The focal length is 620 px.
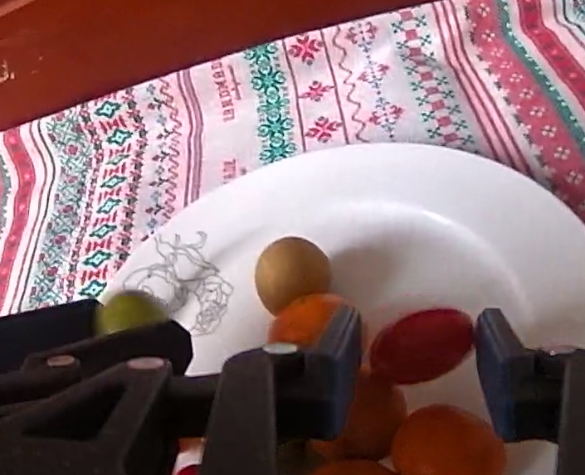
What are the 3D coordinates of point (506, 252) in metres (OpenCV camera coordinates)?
(0.076, 0.006, 0.212)

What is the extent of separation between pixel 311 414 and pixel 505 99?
0.738ft

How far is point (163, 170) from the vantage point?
323 mm

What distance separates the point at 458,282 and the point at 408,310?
0.068 feet

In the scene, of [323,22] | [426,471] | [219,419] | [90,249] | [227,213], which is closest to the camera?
[219,419]

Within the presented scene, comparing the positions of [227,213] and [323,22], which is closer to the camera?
[227,213]

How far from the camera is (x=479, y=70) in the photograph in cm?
30.1

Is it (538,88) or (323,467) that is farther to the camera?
(538,88)

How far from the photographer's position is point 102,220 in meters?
0.313

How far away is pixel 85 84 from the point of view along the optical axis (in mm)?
341

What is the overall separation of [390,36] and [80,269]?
204 mm

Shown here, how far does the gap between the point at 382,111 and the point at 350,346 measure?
8.07 inches

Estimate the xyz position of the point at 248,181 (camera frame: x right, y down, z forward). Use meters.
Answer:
(-0.020, -0.025, 0.278)

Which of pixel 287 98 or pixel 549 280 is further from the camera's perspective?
pixel 287 98

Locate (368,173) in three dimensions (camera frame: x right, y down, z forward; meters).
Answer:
(0.032, -0.027, 0.260)

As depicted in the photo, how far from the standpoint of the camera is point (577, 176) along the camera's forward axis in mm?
232

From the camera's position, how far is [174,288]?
25.6cm

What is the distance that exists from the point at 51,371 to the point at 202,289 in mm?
123

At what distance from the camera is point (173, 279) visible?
258mm

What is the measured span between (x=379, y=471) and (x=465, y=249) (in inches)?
3.91

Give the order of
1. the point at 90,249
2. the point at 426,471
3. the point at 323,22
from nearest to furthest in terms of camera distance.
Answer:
the point at 426,471, the point at 90,249, the point at 323,22

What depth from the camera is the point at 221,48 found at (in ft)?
1.089

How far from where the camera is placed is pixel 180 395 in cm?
9.2
